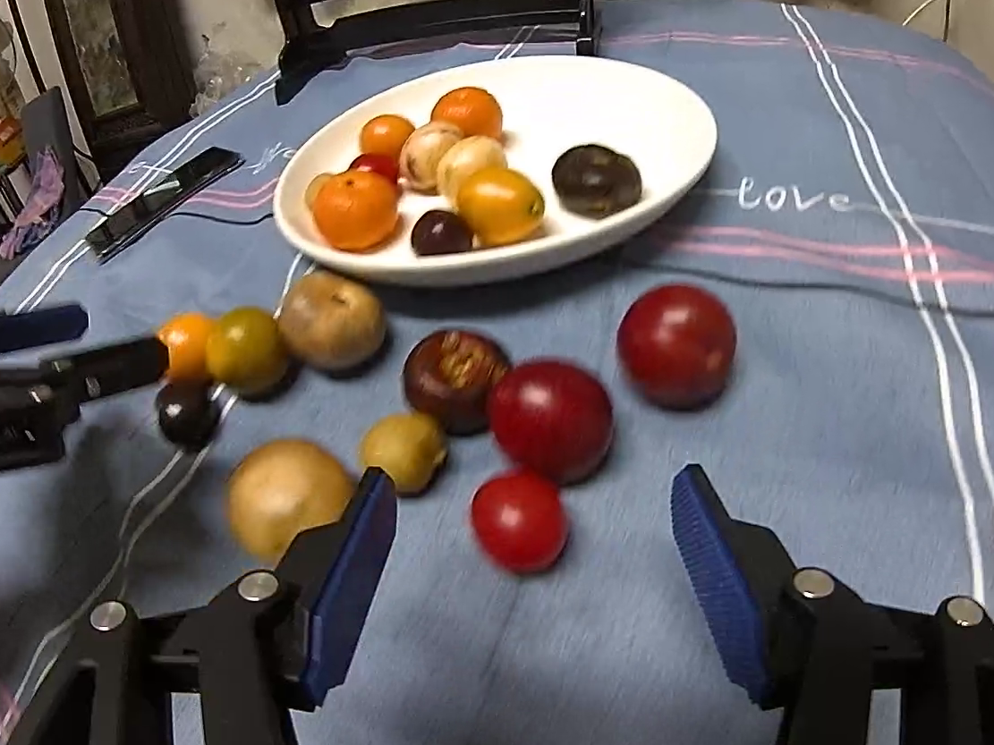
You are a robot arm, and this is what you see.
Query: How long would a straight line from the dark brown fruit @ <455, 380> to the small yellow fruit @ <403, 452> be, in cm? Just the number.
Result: 3.3
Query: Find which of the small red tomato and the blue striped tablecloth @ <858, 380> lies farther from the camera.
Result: blue striped tablecloth
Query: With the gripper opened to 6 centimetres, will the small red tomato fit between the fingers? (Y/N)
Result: Y.
